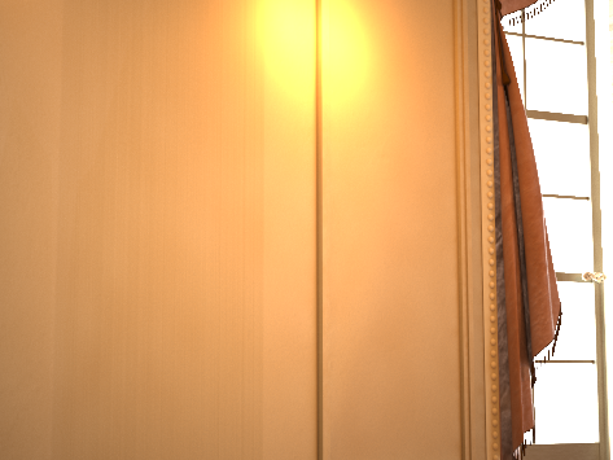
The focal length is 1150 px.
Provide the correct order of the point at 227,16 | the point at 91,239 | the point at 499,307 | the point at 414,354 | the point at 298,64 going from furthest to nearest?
the point at 499,307, the point at 414,354, the point at 298,64, the point at 227,16, the point at 91,239

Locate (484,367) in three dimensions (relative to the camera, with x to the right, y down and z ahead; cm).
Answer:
(60, 46, 388)

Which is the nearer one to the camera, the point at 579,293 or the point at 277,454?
the point at 277,454

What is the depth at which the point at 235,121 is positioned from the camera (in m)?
3.16

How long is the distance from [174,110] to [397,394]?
1.23 m

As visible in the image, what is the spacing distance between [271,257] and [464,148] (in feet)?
3.23

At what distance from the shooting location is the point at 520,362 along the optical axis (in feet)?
12.7

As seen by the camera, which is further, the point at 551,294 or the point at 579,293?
the point at 579,293

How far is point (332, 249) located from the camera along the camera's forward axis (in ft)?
11.4

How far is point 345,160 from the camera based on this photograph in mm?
3544

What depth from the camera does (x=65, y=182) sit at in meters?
2.52

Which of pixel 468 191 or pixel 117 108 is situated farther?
pixel 468 191

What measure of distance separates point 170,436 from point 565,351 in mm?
2005

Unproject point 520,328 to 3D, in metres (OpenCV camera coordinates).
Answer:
(0.72, 0.33, 3.90)

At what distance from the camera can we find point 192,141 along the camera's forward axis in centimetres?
300

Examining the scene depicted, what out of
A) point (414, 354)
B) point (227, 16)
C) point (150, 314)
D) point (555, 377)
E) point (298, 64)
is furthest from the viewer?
point (555, 377)

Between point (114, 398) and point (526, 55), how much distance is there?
2452 millimetres

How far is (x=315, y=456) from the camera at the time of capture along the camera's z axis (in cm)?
332

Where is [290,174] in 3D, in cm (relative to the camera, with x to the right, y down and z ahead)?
(-5, -16, 335)

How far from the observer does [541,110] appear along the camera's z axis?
4425 mm

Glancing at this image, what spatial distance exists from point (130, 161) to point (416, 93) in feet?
4.40

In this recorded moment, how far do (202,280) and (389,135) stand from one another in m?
0.99

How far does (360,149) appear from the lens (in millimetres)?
3604
